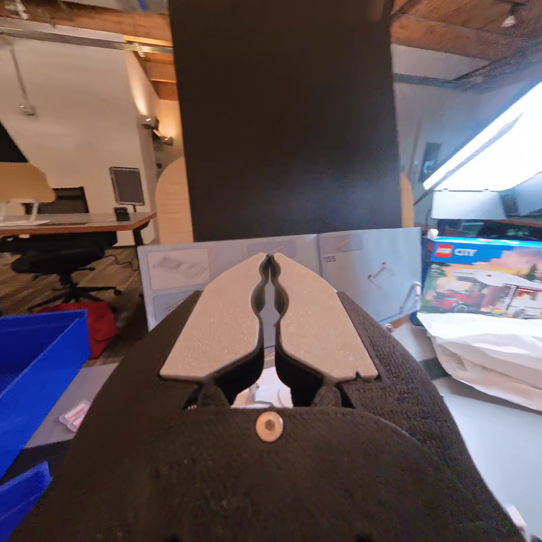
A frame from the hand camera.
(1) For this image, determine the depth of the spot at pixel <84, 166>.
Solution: 138.9in
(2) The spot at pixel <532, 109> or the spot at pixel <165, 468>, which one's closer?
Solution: The spot at pixel <165, 468>
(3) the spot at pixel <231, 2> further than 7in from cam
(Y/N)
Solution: Y
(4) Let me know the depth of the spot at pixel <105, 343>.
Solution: 62.4in
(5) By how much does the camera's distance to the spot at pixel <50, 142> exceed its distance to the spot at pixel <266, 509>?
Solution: 130.0in
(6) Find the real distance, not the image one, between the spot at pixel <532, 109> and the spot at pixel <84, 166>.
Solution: 188.2in
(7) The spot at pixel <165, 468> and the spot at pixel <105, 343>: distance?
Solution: 77.6in
